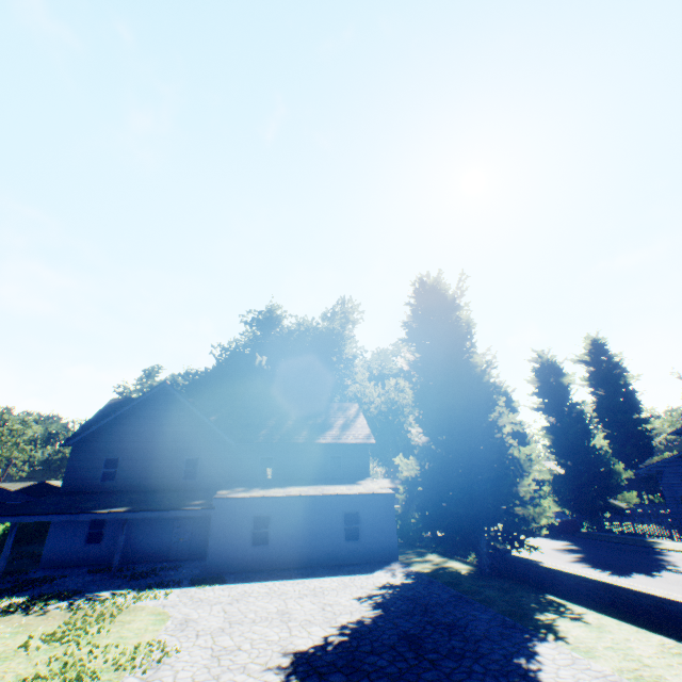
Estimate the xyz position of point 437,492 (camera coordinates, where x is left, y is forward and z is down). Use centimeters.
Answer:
(-457, 1617, 720)

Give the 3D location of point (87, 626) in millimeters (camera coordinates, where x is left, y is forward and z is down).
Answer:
(7735, 10422, 8712)

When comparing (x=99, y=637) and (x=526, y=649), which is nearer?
(x=526, y=649)

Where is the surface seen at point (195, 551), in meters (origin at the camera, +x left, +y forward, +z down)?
(9.17, 21.50, 13.27)

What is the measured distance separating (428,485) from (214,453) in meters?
15.2

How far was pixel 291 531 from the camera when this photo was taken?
730 inches

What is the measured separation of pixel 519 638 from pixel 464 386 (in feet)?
31.6

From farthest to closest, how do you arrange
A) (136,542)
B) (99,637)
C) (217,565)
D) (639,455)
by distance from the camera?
(639,455) → (136,542) → (217,565) → (99,637)

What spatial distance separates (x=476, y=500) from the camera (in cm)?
1461

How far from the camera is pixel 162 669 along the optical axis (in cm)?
766

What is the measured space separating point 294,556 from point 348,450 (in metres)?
8.84

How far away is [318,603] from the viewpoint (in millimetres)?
11906

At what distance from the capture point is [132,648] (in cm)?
878

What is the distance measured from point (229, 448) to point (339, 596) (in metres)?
14.1

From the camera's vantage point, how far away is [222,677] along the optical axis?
23.9 feet

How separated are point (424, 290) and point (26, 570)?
27.1 m

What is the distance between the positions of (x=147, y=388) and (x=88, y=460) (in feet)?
153

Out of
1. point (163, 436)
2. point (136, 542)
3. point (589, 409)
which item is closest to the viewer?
point (136, 542)

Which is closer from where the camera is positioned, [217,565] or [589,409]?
[217,565]

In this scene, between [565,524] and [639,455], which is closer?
[565,524]

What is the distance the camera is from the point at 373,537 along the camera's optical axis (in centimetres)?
1917

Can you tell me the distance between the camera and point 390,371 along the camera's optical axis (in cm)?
6353

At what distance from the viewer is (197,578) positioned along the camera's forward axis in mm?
15930
